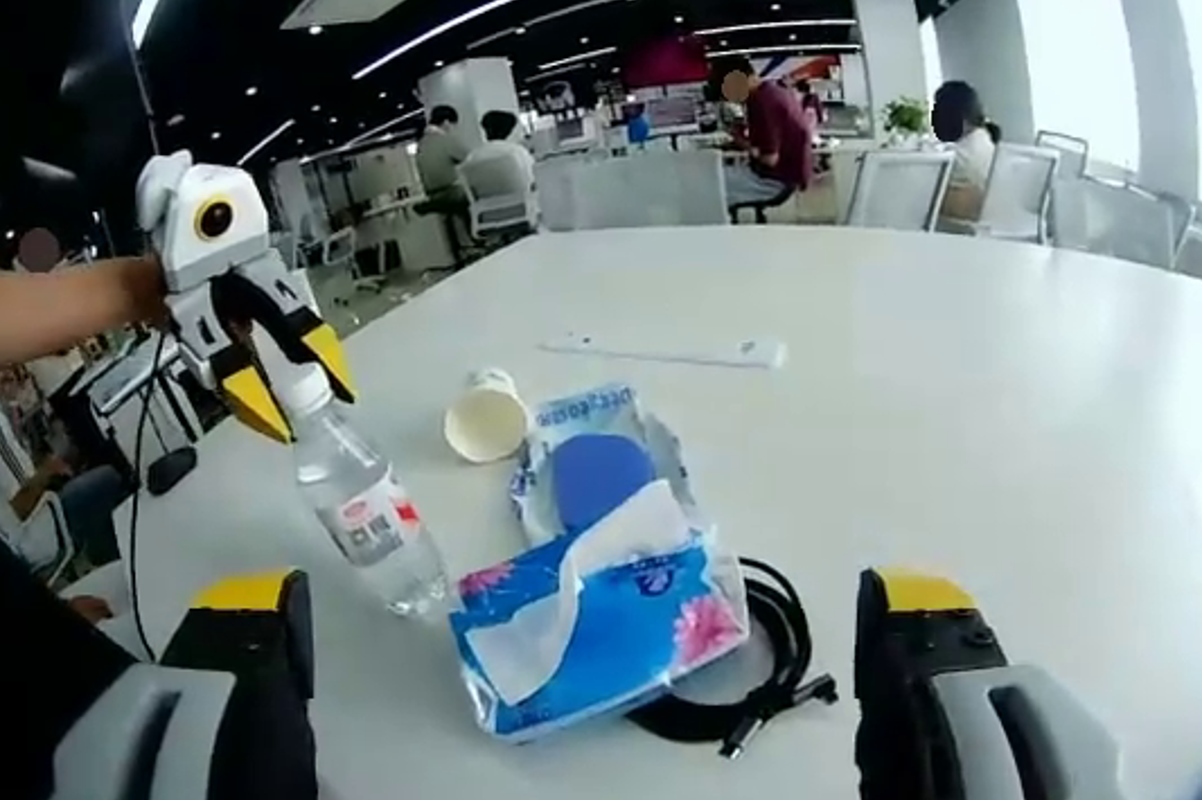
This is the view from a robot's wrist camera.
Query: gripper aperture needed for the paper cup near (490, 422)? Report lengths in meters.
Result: roughly 0.066 m
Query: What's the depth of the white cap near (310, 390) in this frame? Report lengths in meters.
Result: roughly 0.214 m
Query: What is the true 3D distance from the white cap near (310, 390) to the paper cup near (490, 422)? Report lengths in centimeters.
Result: roughly 21.2 cm
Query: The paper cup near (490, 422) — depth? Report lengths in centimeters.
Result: roughly 41.4 cm
